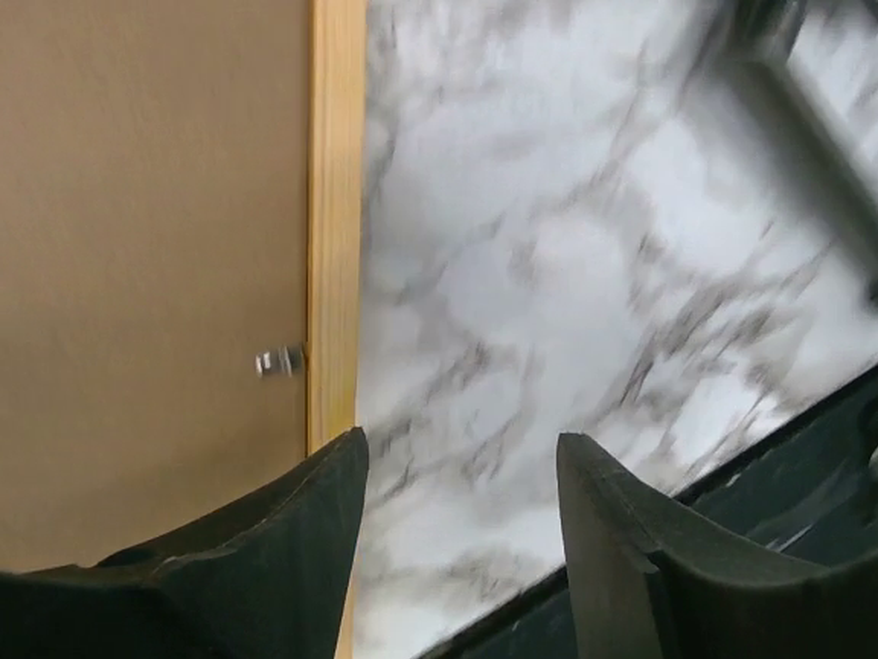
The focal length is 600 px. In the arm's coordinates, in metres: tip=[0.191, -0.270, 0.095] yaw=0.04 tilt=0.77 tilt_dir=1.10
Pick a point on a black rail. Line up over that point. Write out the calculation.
Black rail: at (793, 458)
Going straight down, the gripper lands at: (381, 379)
Error right in the picture ≈ 0.232 m
Error up in the picture ≈ -0.069 m
Picture right, in the arm's axes = (cos(yaw), sin(yaw)) = (cos(0.04), sin(0.04)) = (0.999, 0.040)
Picture up, in the arm's axes = (-sin(yaw), cos(yaw)) = (-0.040, 0.999)
Move = error right × picture right + error up × picture up = 0.232 × (0.999, 0.040) + (-0.069) × (-0.040, 0.999) = (0.235, -0.060) m
New position = tip + move = (0.191, -0.270) + (0.235, -0.060) = (0.426, -0.330) m
Distance to move = √(0.235² + (-0.060)²) = 0.243 m
Lined up before moving (within 0.02 m)? 0.243 ≥ 0.02, so no
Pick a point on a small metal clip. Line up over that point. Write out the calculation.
Small metal clip: at (279, 362)
Going straight down, the gripper lands at: (381, 379)
Error right in the picture ≈ -0.036 m
Error up in the picture ≈ 0.012 m
Picture right, in the arm's axes = (cos(yaw), sin(yaw)) = (cos(0.04), sin(0.04)) = (0.999, 0.040)
Picture up, in the arm's axes = (-sin(yaw), cos(yaw)) = (-0.040, 0.999)
Move = error right × picture right + error up × picture up = -0.036 × (0.999, 0.040) + 0.012 × (-0.040, 0.999) = (-0.036, 0.011) m
New position = tip + move = (0.191, -0.270) + (-0.036, 0.011) = (0.155, -0.259) m
Distance to move = √((-0.036)² + 0.011²) = 0.038 m
Lined up before moving (within 0.02 m)? 0.038 ≥ 0.02, so no
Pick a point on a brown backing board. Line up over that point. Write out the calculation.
Brown backing board: at (153, 229)
Going straight down, the gripper lands at: (381, 379)
Error right in the picture ≈ -0.068 m
Error up in the picture ≈ 0.055 m
Picture right, in the arm's axes = (cos(yaw), sin(yaw)) = (cos(0.04), sin(0.04)) = (0.999, 0.040)
Picture up, in the arm's axes = (-sin(yaw), cos(yaw)) = (-0.040, 0.999)
Move = error right × picture right + error up × picture up = -0.068 × (0.999, 0.040) + 0.055 × (-0.040, 0.999) = (-0.070, 0.052) m
New position = tip + move = (0.191, -0.270) + (-0.070, 0.052) = (0.121, -0.218) m
Distance to move = √((-0.070)² + 0.052²) = 0.087 m
Lined up before moving (within 0.02 m)? 0.087 ≥ 0.02, so no
